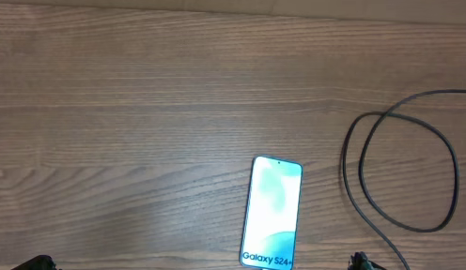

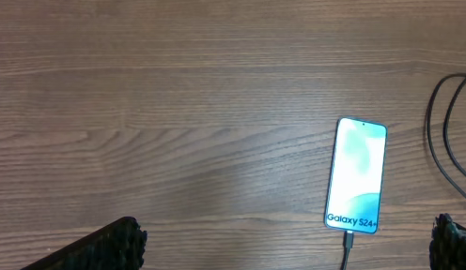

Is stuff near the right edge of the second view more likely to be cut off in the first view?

no

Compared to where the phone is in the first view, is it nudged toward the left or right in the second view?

right

